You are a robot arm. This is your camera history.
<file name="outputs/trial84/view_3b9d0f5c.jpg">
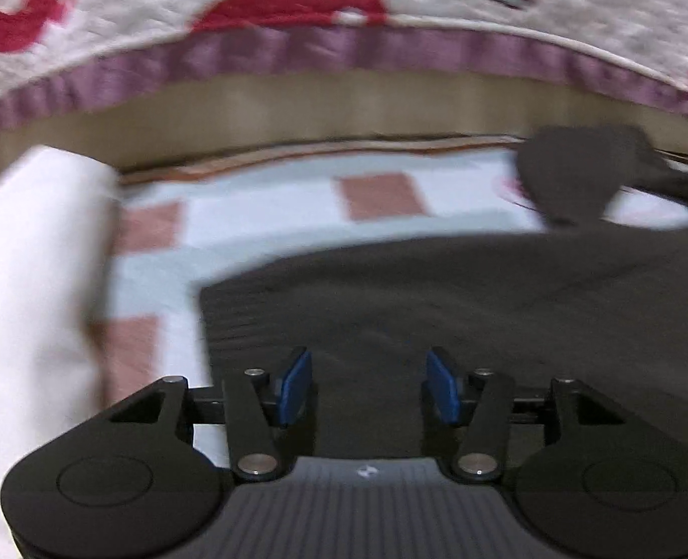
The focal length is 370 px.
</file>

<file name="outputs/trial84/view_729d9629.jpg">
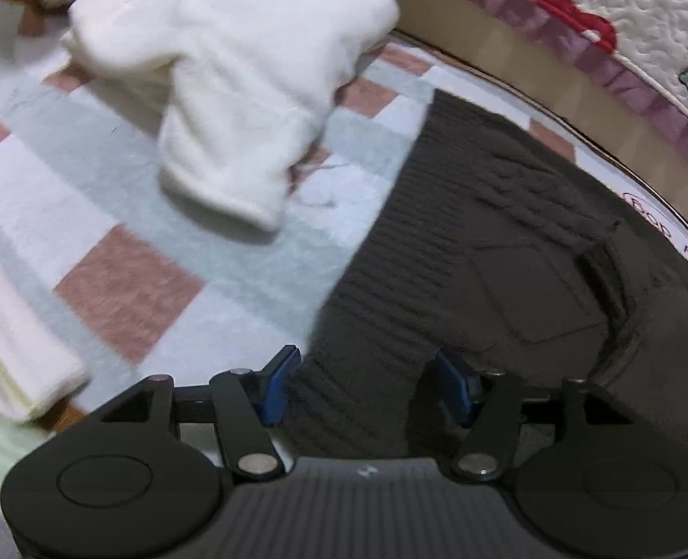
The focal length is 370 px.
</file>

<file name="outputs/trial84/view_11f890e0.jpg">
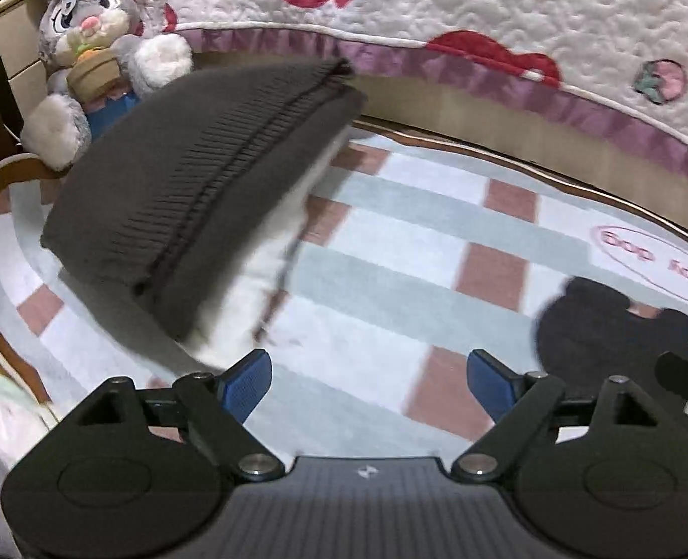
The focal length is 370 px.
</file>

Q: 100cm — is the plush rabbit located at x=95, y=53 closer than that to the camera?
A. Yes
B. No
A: A. Yes
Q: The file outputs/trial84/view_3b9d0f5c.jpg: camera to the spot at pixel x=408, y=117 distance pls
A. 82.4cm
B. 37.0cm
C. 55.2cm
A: B. 37.0cm
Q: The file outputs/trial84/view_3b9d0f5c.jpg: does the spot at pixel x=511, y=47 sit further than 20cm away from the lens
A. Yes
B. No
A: A. Yes
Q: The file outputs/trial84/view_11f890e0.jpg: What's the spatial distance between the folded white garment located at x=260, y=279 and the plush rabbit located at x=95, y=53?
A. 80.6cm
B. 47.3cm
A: B. 47.3cm
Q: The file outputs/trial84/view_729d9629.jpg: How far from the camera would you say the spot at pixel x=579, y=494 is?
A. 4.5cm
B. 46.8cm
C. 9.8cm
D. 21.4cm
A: A. 4.5cm
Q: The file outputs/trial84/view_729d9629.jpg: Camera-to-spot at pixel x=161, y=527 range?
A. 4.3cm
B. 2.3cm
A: A. 4.3cm
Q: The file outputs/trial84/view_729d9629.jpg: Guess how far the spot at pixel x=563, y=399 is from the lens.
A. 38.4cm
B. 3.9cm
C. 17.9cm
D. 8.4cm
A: D. 8.4cm
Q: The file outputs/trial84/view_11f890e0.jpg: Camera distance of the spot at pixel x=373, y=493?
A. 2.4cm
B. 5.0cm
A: B. 5.0cm
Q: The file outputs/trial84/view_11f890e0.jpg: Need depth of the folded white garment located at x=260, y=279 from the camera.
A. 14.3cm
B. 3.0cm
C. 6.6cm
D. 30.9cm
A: D. 30.9cm
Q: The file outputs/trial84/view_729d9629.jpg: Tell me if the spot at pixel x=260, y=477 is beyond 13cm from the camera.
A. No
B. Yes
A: A. No
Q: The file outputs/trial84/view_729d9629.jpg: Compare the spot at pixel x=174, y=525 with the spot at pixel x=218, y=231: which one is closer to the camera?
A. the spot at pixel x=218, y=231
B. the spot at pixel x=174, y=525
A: B. the spot at pixel x=174, y=525
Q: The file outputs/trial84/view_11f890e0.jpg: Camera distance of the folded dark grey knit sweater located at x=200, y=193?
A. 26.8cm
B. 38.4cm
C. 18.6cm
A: A. 26.8cm
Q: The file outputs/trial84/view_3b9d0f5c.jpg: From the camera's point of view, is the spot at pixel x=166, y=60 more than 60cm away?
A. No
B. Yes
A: A. No
